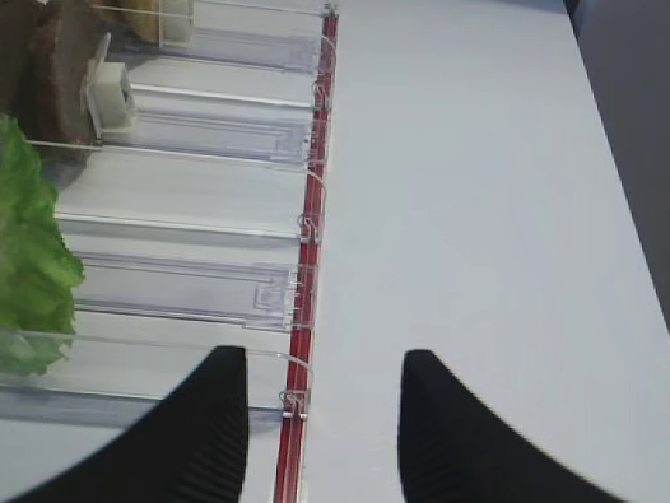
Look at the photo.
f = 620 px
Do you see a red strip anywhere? Yes.
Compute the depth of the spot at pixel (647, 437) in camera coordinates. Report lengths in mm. 317 millimetres.
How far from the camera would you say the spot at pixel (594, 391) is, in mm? 327 millimetres.
